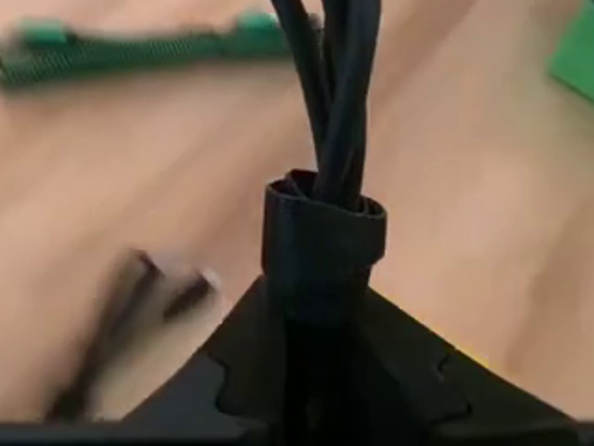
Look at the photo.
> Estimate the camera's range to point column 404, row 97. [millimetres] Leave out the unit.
325
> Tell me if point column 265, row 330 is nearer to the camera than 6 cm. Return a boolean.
False
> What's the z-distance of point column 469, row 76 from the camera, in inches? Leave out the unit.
13.6
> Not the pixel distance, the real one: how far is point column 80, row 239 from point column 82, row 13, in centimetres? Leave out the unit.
12.5
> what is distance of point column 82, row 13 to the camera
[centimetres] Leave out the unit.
29.4
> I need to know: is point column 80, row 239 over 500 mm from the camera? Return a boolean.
False
